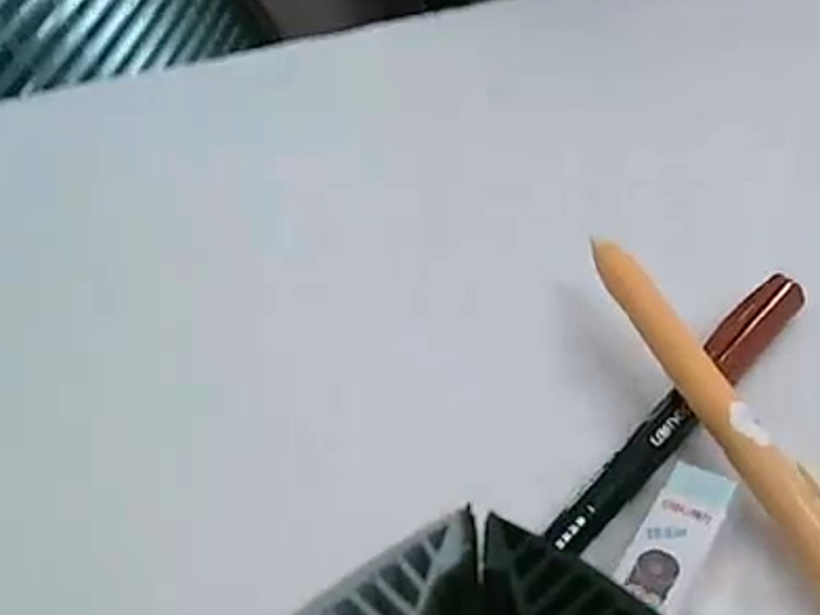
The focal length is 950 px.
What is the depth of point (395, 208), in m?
0.274
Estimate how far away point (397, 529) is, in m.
0.212
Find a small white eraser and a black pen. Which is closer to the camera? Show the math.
Small white eraser: at (665, 555), depth ≈ 18.2 cm
Black pen: at (749, 328), depth ≈ 21.1 cm
Comparison: 18.2 < 21.1
Closer to the camera: small white eraser
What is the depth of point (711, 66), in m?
0.284
